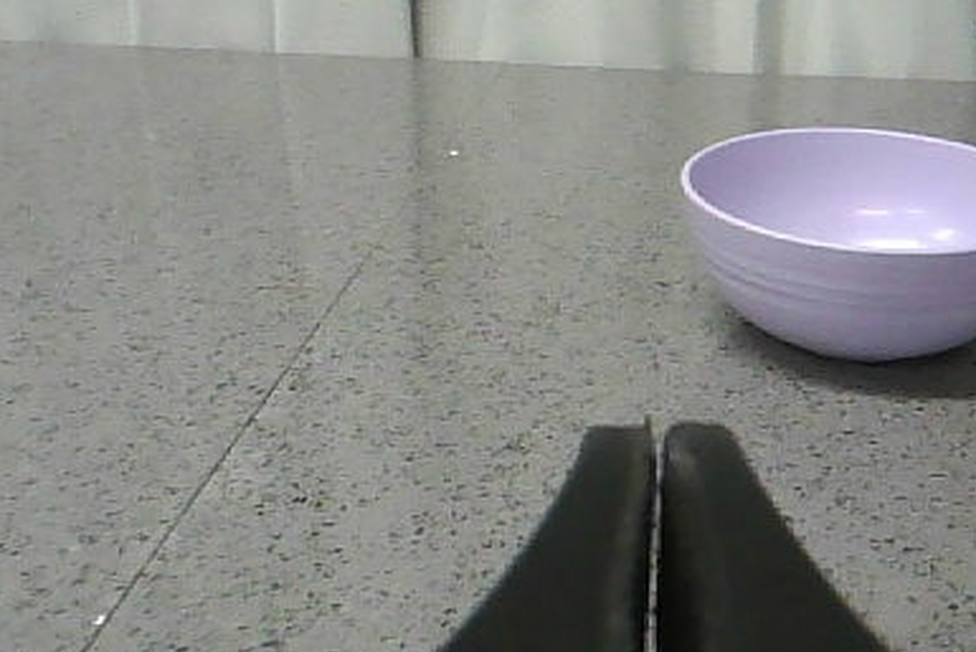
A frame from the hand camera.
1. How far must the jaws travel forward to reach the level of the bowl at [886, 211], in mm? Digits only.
369
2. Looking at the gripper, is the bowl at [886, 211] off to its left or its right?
right
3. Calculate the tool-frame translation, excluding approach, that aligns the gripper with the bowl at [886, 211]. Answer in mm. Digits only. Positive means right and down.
[95, 115]
